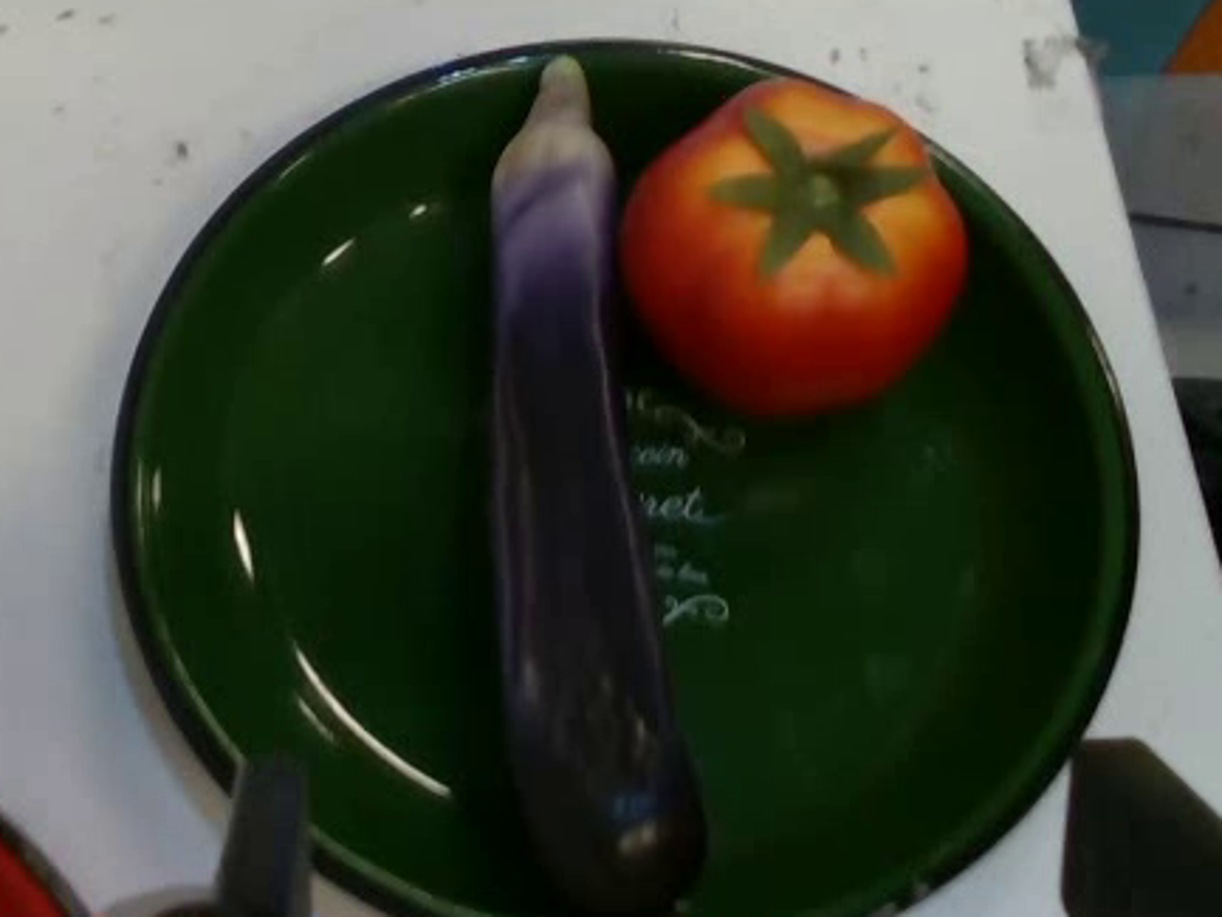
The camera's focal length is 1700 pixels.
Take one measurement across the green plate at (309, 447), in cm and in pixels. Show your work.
Physical span: about 22.3 cm
Edges: (124, 394), (1114, 656)
Apparent span = sqrt((1114 - 124)^2 + (656 - 394)^2) = 1024 px
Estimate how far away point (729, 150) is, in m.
0.38
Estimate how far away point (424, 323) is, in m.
0.43
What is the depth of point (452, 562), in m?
0.40
